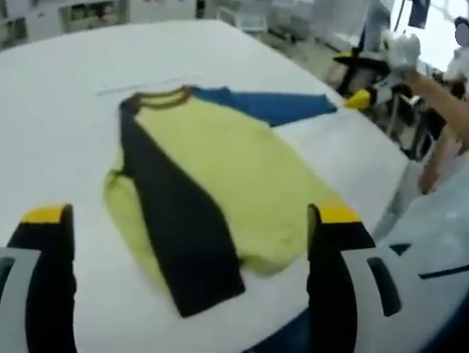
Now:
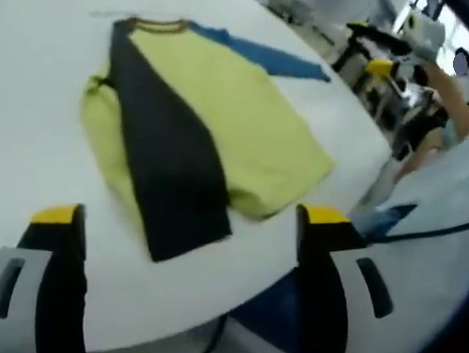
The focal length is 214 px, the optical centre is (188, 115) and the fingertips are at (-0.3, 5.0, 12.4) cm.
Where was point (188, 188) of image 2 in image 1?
[204, 260]
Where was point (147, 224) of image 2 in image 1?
[173, 289]
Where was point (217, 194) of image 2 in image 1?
[231, 259]
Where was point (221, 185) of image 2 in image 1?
[232, 253]
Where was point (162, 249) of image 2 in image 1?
[188, 307]
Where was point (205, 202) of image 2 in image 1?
[221, 266]
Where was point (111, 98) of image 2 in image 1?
[129, 187]
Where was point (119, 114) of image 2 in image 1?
[138, 201]
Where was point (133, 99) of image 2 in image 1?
[148, 186]
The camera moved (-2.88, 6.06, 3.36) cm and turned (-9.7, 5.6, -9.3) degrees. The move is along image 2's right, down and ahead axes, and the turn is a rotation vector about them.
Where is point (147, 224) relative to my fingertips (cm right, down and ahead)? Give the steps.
In image 1: (173, 289)
Lens distortion: too large to triangulate
Depth ≈ 17.3 cm
Right of the camera ≈ -3.7 cm
Down from the camera ≈ 9.8 cm
From the fingertips = (right, down, depth) - fingertips = (-3.7, 9.8, 17.3) - (-0.3, 5.0, 12.4) = (-3.4, 4.8, 4.9) cm
Between the fingers? no
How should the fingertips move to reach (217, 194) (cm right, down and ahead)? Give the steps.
In image 1: (231, 259)
Lens distortion: noticeable, but triangulation still works here
Corrected for the turn = (231, 259) rotated by (9.7, -5.6, 9.3) degrees = (188, 213)
Disparity in x = 188 - 217 = -29 px
Pixels from centre = 188 - 188 = 0 px
Depth = (focal length · move right - pixels from centre · move ahead) / disparity = (214 · (-2.88) - 0 · 3.36) / (-29) = (-616.32 - 0) / (-29) = -616.32 / (-29) = 21.3 cm
Right of the camera ≈ 3.0 cm
Down from the camera ≈ 8.2 cm
From the fingertips = (right, down, depth) - fingertips = (3.0, 8.2, 21.3) - (-0.3, 5.0, 12.4) = (3.3, 3.2, 8.9) cm
Between the fingers? no
